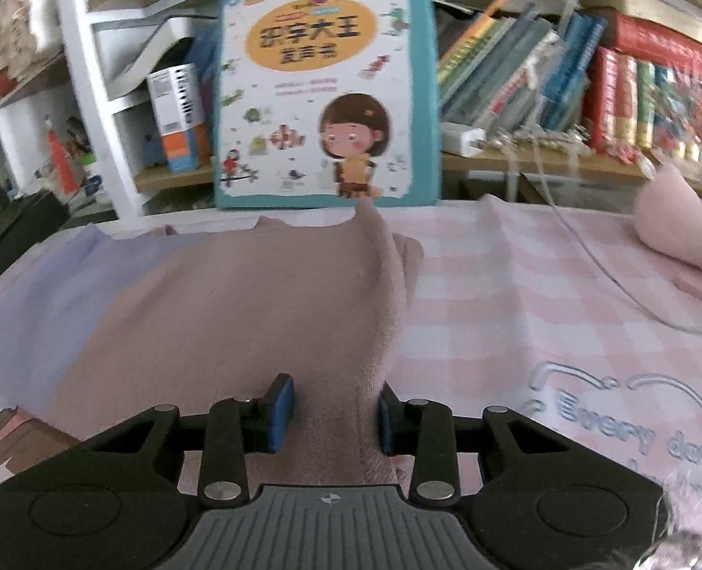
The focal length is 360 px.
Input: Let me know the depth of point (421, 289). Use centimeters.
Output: 24.0cm.
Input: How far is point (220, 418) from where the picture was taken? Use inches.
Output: It's about 3.2in away.
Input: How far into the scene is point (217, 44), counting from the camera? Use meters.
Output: 0.336m, roughly.
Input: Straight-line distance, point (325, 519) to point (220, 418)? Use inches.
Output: About 1.7in apart.
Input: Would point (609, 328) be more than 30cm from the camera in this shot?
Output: No
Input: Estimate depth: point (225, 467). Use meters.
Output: I'd say 0.060m.
